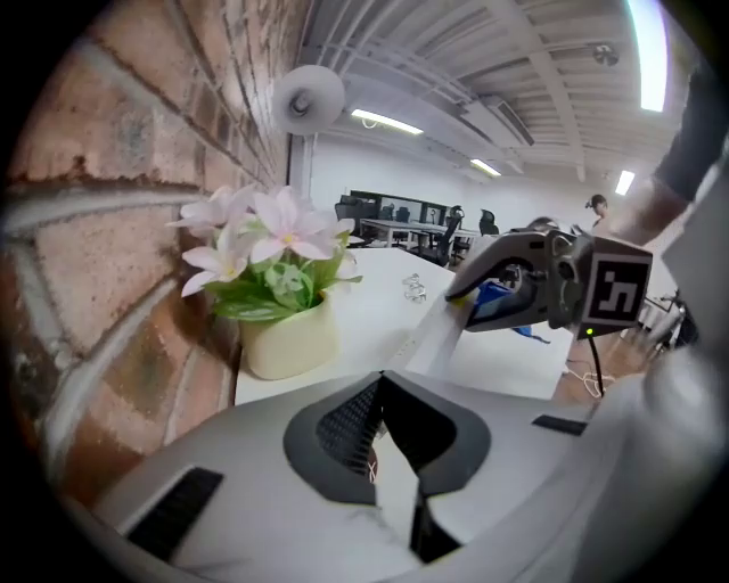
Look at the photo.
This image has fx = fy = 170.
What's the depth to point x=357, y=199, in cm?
290.0 centimeters

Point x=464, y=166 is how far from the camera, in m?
3.908 meters

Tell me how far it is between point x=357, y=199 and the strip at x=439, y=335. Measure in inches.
126.2 inches

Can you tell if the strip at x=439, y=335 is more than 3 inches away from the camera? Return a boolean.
true

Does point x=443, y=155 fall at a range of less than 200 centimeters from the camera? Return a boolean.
false

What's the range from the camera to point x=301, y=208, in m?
0.126 meters

